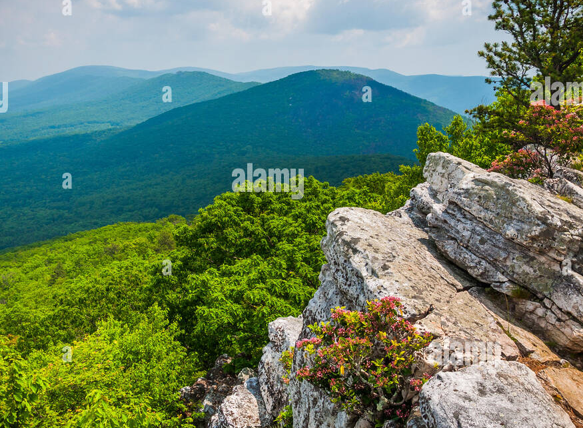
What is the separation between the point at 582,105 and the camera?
1750cm

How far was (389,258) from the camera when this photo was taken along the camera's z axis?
990 centimetres

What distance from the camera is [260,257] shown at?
22.9m

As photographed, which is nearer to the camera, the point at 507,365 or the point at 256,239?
the point at 507,365

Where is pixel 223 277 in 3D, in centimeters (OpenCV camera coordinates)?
(-379, 347, 2207)

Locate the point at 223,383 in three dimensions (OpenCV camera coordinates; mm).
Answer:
(-3169, 7811, 18484)

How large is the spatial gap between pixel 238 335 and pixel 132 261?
49.3 ft

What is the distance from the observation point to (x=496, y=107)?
2849cm

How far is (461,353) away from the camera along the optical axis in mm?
7574

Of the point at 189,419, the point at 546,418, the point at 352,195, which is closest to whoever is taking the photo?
the point at 546,418

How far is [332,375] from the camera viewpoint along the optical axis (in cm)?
736

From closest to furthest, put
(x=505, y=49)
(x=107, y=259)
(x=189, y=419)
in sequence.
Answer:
(x=189, y=419)
(x=505, y=49)
(x=107, y=259)

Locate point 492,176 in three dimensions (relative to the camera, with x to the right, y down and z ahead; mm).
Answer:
(5396, -1014, 11269)

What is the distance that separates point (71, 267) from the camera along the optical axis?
6062cm

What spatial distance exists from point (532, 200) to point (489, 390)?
5.54 m

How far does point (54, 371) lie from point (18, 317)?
71.5 ft

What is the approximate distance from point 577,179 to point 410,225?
5.12 metres

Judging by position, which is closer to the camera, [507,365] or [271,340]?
[507,365]

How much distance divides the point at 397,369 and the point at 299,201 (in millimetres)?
21096

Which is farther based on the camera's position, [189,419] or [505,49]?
[505,49]

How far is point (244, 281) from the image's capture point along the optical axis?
20.7 metres

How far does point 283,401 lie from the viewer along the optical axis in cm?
1158

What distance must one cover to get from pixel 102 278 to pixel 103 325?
8625mm
